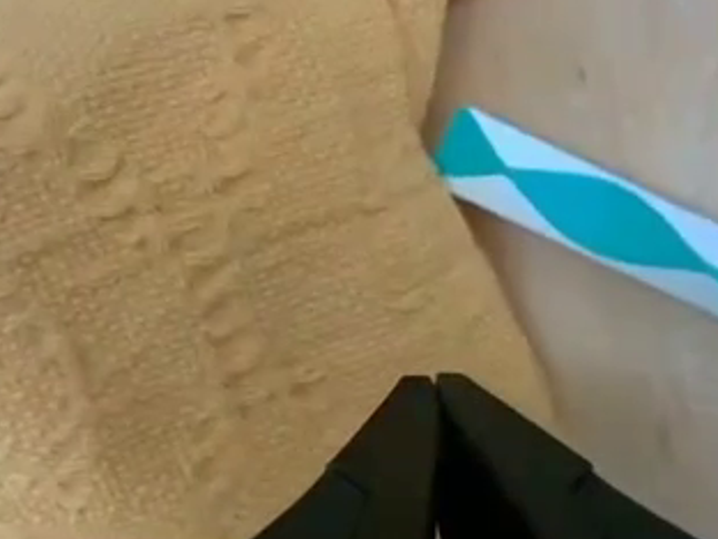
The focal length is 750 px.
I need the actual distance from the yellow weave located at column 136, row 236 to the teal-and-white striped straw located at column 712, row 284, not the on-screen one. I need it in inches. 3.4 inches
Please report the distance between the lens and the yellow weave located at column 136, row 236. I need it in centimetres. It's about 11.9 centimetres away.
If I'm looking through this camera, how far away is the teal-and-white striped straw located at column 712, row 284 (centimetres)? Approximately 10.7 centimetres.
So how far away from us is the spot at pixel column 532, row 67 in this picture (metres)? Maybe 0.141 metres.
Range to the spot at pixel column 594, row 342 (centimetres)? Roughly 13.0 centimetres.
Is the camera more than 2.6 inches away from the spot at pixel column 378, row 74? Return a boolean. true
